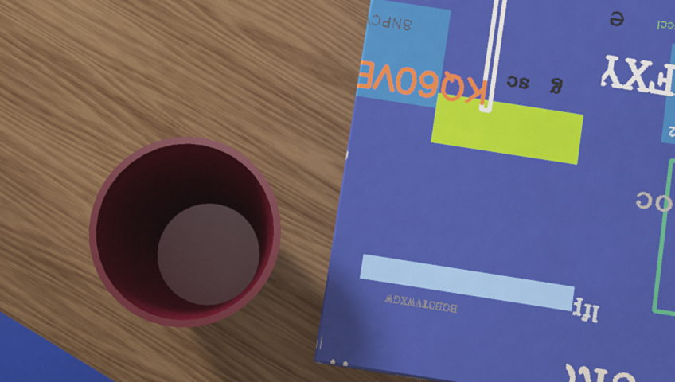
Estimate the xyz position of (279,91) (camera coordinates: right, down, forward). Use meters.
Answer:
(-0.029, -0.051, 0.600)

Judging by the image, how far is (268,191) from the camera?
49.6cm

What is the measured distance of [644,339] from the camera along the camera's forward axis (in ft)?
1.73

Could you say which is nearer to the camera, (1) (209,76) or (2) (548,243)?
(2) (548,243)

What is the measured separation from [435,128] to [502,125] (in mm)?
31

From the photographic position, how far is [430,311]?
52.8 cm

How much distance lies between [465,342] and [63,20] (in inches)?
10.34

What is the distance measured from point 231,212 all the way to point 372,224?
0.09m

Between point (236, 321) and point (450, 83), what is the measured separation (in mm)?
156

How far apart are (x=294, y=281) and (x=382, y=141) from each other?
9.1cm

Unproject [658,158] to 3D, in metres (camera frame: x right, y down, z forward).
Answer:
(0.146, -0.015, 0.539)

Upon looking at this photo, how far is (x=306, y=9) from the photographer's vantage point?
607 mm

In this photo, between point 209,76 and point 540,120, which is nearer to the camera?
point 540,120

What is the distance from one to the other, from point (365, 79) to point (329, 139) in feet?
0.19

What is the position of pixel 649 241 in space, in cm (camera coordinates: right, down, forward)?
(14.0, 2.3, 53.3)

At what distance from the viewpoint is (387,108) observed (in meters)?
0.54

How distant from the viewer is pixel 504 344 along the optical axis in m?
0.53

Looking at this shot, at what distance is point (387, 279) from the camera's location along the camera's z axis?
0.53 metres

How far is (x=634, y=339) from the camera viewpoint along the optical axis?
0.53m

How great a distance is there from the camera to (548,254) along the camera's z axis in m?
0.53
